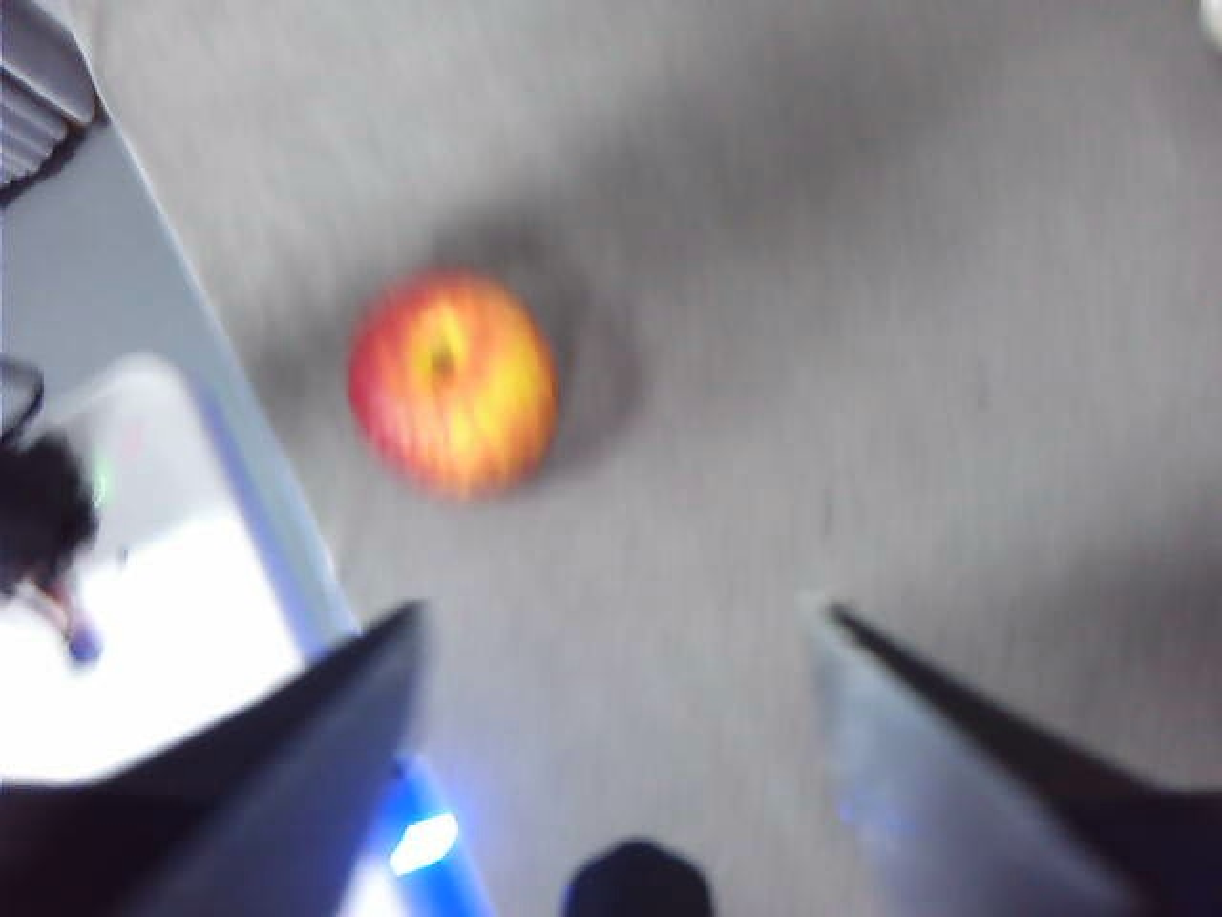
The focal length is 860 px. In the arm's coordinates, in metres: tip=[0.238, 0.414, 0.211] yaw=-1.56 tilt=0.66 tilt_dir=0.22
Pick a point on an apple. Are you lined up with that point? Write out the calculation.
Apple: at (453, 383)
Where the gripper would land if lowered straight down: (701, 664)
Gap right in the picture ≈ -0.082 m
Gap up in the picture ≈ 0.094 m
Picture right, in the arm's axes = (cos(yaw), sin(yaw)) = (cos(-1.56), sin(-1.56)) = (0.011, -1.000)
Picture up, in the arm's axes = (-sin(yaw), cos(yaw)) = (1.000, 0.011)
Move = gap right × picture right + gap up × picture up = -0.082 × (0.011, -1.000) + 0.094 × (1.000, 0.011) = (0.093, 0.083) m
Target = tip + move = (0.238, 0.414) + (0.093, 0.083) = (0.331, 0.497) m
Length of the move = √(0.093² + 0.083²) = 0.125 m
Lined up (within 0.02 m)? 0.125 ≥ 0.02, so no
